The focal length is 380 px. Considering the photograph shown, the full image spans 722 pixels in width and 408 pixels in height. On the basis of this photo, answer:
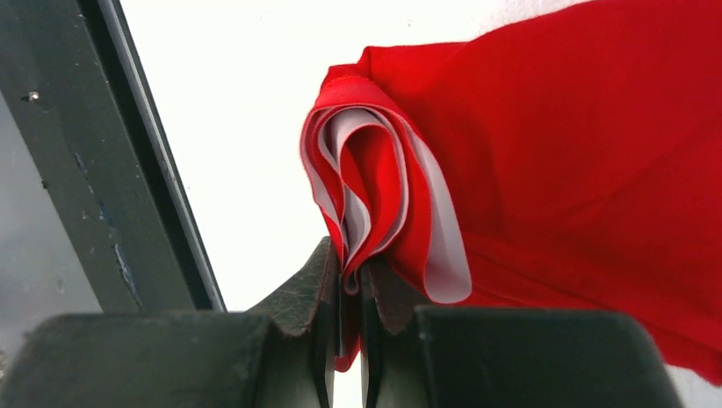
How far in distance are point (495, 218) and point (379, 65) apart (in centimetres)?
6.7

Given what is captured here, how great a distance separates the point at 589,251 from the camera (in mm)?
117

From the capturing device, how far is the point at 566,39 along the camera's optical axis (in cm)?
10.5

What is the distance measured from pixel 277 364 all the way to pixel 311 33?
0.134 m

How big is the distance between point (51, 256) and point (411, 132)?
38.8 centimetres

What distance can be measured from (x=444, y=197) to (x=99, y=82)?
0.223 meters

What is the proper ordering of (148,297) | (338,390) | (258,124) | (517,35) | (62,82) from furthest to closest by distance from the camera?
(148,297), (62,82), (338,390), (258,124), (517,35)

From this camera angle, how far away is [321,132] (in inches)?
4.30

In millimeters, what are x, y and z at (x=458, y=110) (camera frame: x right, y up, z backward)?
(32, 31, -126)

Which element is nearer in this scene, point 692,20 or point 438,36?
point 692,20

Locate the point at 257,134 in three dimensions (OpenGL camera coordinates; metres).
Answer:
(-0.048, 0.032, -0.177)

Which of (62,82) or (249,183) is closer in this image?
(249,183)

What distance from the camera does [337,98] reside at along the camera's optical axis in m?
0.107

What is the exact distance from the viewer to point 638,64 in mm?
98

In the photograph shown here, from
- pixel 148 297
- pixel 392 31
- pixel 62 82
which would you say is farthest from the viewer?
pixel 148 297

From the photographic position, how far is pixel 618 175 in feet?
0.350

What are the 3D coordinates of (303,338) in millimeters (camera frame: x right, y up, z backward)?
(-8, -18, -50)

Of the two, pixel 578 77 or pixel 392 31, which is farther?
pixel 392 31

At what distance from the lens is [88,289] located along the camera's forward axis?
0.327 m

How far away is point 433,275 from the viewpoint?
0.114 m

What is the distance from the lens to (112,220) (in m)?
0.266

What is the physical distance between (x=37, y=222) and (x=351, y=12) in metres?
0.354

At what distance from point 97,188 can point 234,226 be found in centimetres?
12.6
